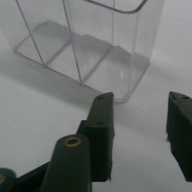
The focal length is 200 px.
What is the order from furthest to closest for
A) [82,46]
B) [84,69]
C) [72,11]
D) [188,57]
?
[188,57], [84,69], [82,46], [72,11]

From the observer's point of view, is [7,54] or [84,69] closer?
[84,69]

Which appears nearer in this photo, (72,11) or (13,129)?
(72,11)

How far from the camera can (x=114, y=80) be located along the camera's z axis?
0.511 feet

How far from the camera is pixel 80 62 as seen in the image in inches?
6.22

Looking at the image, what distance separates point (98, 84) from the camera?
172mm

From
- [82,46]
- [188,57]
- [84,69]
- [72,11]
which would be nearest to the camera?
[72,11]

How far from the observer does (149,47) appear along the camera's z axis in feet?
0.518

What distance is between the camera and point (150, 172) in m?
0.137

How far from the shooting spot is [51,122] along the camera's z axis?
16.6 cm

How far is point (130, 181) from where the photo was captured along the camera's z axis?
0.136 m

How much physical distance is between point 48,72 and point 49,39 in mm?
47

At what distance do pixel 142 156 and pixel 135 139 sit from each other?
0.045 ft

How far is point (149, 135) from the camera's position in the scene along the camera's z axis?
153 mm

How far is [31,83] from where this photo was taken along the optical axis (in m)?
0.191

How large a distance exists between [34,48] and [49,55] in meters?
0.017

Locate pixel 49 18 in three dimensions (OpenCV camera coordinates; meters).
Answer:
(-0.029, -0.050, 0.135)

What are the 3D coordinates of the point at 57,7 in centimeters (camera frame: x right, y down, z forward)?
(-2.2, -5.2, 12.3)

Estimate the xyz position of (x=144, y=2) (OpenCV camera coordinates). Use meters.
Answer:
(0.025, -0.049, 0.103)

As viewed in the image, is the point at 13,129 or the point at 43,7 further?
the point at 13,129

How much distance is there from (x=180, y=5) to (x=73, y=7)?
0.180m

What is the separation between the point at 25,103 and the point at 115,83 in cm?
7.8

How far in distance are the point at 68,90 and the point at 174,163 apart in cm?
10.6
